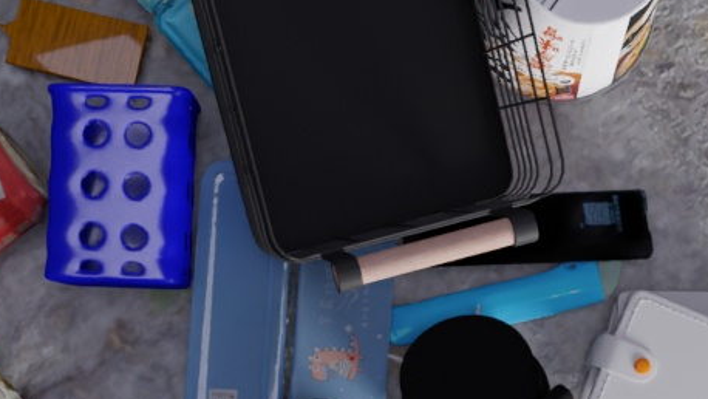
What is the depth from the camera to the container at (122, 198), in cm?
84.7
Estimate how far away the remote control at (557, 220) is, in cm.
86.2
